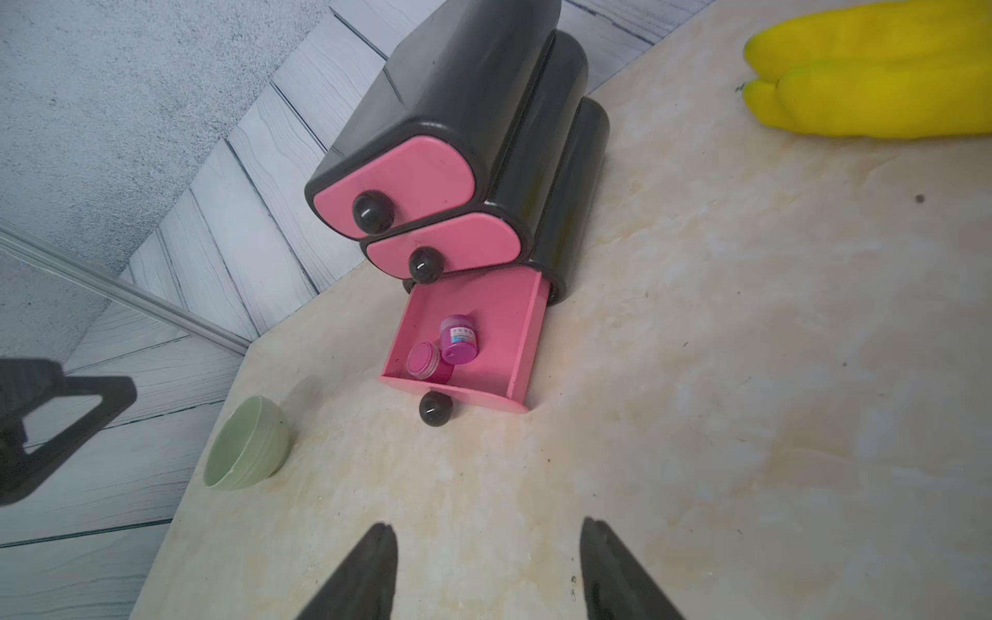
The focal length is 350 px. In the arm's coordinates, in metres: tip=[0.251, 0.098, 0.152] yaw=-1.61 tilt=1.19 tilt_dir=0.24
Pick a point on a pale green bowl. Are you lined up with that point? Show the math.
Pale green bowl: pixel (249, 450)
Where the gripper would land if lowered vertically: (640, 566)
Gap right in the image: about -0.402 m
Gap up in the image: about 0.115 m
Image right, in the arm's axes = (cos(yaw), sin(yaw)) = (cos(-1.61), sin(-1.61)) = (-0.039, -0.999)
Image up, in the arm's axes = (-sin(yaw), cos(yaw)) = (0.999, -0.039)
Move = gap right * image right + gap up * image up = -0.402 * (-0.039, -0.999) + 0.115 * (0.999, -0.039) = (0.131, 0.397) m
Target = tip + move = (0.251, 0.098) + (0.131, 0.397) = (0.382, 0.495) m
Length of the move = sqrt(0.131^2 + 0.397^2) = 0.418 m
Lined up (within 0.02 m)? 0.418 >= 0.02, so no
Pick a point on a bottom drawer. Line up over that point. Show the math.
Bottom drawer: pixel (501, 295)
Where the gripper would land if lowered vertically: (640, 566)
Gap right in the image: about -0.075 m
Gap up in the image: about 0.206 m
Image right, in the arm's axes = (cos(yaw), sin(yaw)) = (cos(-1.61), sin(-1.61)) = (-0.039, -0.999)
Image up, in the arm's axes = (-sin(yaw), cos(yaw)) = (0.999, -0.039)
Move = gap right * image right + gap up * image up = -0.075 * (-0.039, -0.999) + 0.206 * (0.999, -0.039) = (0.209, 0.067) m
Target = tip + move = (0.251, 0.098) + (0.209, 0.067) = (0.460, 0.165) m
Length of the move = sqrt(0.209^2 + 0.067^2) = 0.219 m
Already lined up (within 0.02 m)? 0.219 >= 0.02, so no
